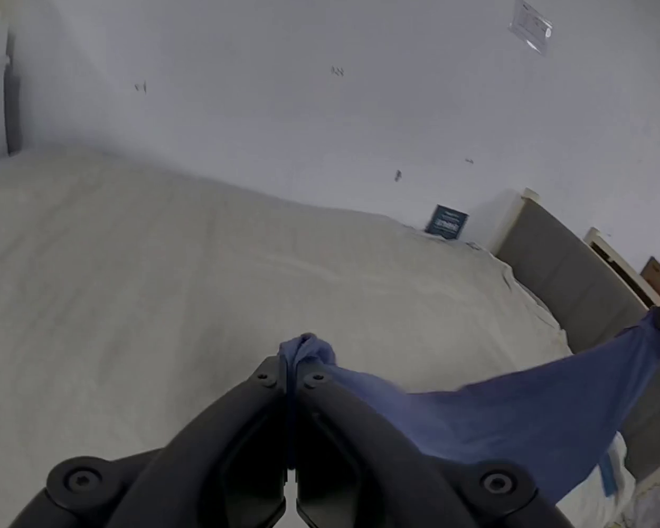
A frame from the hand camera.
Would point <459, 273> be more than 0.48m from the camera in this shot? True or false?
true
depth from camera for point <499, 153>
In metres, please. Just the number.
1.067
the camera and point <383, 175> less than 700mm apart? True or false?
false
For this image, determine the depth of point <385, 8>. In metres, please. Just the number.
0.706
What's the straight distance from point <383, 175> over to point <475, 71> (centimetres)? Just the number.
54.0
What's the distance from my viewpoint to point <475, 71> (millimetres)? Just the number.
859
